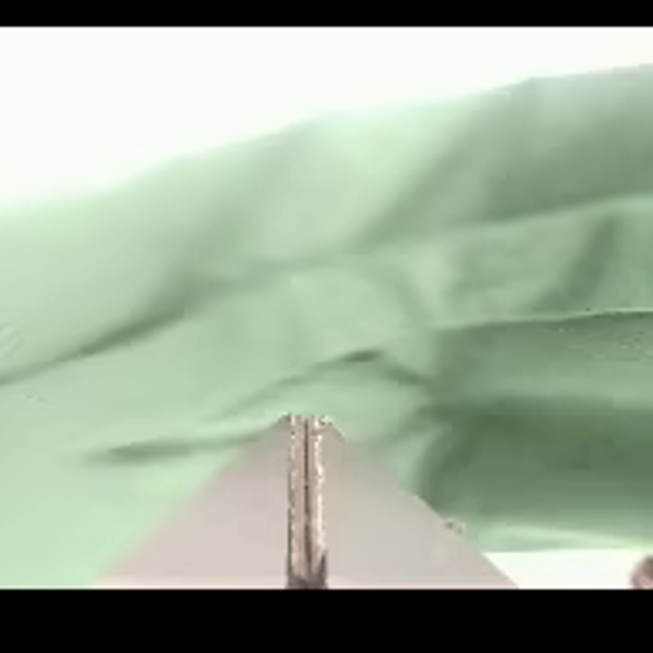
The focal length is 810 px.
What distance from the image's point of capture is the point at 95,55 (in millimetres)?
239

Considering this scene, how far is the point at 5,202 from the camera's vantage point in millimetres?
231

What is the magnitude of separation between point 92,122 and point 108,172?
1.6 cm

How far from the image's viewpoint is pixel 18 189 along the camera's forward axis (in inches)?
9.15

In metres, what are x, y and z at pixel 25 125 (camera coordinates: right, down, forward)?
(-0.087, -0.058, 0.230)

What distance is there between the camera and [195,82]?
26.0 centimetres

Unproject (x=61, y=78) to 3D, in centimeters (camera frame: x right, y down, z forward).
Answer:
(-7.7, -7.3, 23.4)

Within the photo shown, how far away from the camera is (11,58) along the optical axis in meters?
0.221

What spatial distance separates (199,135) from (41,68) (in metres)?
0.054

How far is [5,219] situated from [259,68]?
0.325 ft

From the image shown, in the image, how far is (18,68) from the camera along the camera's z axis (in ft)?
0.734

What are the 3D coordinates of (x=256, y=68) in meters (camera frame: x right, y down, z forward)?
(-0.024, -0.088, 0.272)

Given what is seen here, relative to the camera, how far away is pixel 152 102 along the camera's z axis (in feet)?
0.827

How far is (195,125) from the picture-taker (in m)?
0.262

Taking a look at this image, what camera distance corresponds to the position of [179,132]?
25.9 centimetres
